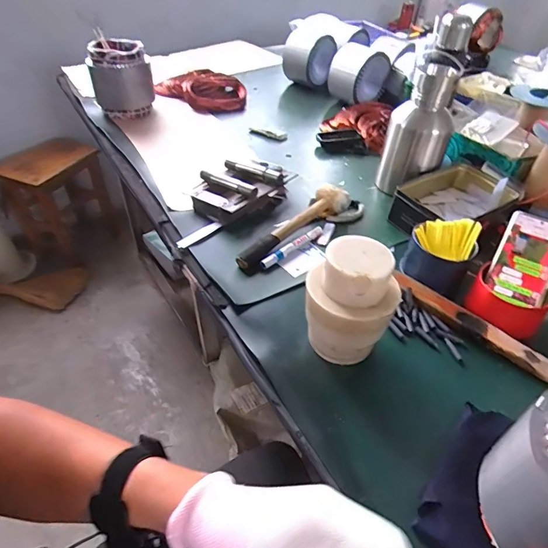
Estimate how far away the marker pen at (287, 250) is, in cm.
69.9
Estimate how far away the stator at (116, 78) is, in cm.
110.0
